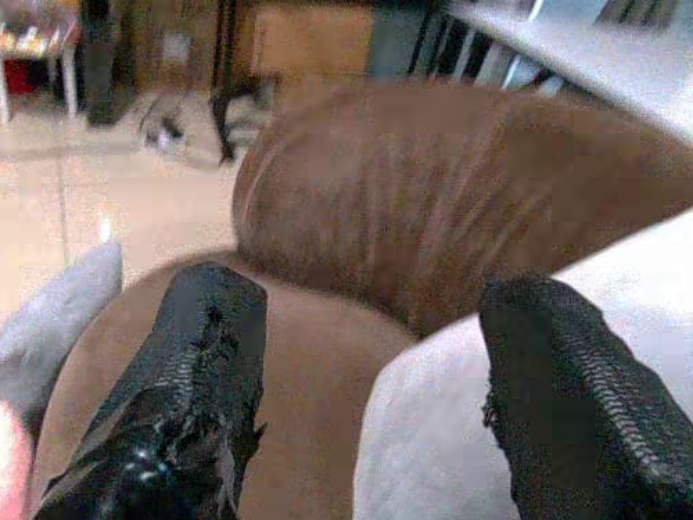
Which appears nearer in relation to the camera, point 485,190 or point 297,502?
point 297,502

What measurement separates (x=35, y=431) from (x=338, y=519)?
38.1cm

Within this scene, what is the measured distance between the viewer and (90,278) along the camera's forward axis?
2.671 feet

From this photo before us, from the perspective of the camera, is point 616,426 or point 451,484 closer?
point 616,426

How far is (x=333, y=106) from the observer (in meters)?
0.810

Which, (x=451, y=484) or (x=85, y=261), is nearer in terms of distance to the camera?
(x=451, y=484)

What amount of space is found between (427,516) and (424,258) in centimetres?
38.7

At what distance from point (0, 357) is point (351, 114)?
548 millimetres

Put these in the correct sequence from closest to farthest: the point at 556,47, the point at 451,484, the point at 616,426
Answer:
1. the point at 616,426
2. the point at 451,484
3. the point at 556,47

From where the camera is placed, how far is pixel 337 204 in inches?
31.94

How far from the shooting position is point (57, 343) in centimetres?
72.7

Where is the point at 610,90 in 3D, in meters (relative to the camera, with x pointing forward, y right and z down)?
(0.831, 0.387, -0.248)

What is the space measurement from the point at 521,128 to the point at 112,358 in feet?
1.948

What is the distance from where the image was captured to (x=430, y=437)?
1.641 feet

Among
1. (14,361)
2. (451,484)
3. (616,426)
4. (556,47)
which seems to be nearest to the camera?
(616,426)

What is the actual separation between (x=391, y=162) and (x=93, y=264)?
1.530 feet

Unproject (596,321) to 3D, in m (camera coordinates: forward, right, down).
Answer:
(0.084, 0.036, 0.009)

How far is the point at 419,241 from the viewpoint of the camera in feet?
2.627

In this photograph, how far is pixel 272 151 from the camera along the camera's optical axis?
0.808m

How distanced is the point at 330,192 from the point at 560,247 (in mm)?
315

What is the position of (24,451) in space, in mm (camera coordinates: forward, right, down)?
(637, -362, 215)

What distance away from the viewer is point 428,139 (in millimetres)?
781

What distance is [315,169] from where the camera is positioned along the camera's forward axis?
31.44 inches
